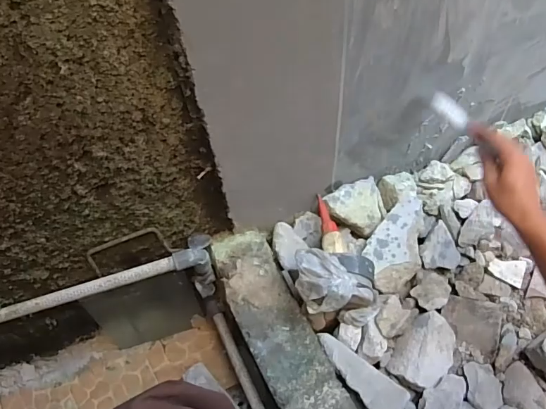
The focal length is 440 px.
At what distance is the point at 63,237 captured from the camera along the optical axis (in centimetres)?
58.1

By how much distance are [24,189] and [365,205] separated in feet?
1.861

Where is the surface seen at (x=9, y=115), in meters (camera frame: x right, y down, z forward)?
(-0.277, -0.096, 0.391)

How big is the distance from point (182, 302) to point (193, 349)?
113 mm

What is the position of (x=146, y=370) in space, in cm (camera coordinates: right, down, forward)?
(-26.6, 35.0, 84.1)

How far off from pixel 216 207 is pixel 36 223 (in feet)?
0.915

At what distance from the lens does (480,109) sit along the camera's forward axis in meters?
0.807

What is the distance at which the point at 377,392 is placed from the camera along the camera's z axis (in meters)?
0.616

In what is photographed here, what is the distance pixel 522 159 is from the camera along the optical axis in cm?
50.9

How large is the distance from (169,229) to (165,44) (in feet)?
1.088

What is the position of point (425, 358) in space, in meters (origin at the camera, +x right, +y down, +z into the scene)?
(0.254, 0.254, 0.656)

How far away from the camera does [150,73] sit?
447 mm

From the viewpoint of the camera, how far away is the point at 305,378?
644mm

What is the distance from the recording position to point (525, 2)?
1.932 feet

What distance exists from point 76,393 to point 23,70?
0.730m

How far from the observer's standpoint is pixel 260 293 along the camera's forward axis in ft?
2.346

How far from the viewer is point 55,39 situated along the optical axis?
0.356 metres
